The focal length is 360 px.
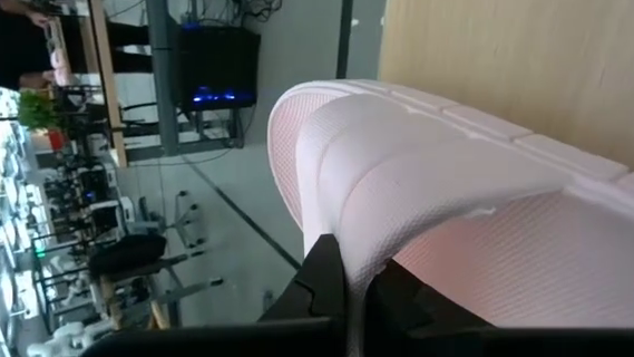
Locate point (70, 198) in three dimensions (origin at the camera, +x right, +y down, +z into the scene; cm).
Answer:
(-326.2, 25.9, 471.1)

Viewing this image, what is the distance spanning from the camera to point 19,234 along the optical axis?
453.0 centimetres

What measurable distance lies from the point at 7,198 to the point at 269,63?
166.60 inches

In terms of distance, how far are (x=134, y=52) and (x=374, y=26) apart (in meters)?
1.567

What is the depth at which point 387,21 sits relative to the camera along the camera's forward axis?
17.3 centimetres

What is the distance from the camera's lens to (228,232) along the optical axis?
3.126 metres

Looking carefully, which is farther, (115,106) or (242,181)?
(242,181)

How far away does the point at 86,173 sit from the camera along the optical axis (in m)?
4.709

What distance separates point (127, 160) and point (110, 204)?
9.716ft

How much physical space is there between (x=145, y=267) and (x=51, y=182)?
2.320m

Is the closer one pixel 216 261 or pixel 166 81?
pixel 166 81

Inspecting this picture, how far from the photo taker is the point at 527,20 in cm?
12.3

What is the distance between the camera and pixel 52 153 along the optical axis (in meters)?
4.486

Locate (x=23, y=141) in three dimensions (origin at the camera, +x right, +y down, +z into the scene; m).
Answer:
(-3.517, -0.448, 4.270)

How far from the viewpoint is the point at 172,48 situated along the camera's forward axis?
2043 millimetres

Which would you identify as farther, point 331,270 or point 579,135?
point 579,135

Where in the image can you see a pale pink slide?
(446, 194)

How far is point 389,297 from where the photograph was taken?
0.225 ft
